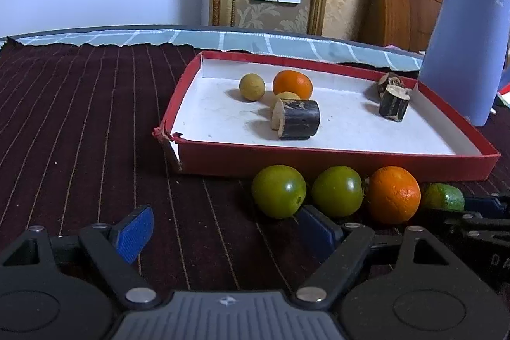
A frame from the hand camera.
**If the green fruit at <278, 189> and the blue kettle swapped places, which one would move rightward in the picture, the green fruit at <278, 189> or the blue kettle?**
the green fruit

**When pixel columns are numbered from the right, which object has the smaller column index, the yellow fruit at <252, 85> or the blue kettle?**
the blue kettle

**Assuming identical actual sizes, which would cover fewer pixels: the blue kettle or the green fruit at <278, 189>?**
the blue kettle

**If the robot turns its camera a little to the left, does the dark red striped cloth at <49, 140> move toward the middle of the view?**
yes

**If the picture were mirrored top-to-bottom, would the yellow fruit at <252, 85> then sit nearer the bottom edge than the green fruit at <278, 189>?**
yes

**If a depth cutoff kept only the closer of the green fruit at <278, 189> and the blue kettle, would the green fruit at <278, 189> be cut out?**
no

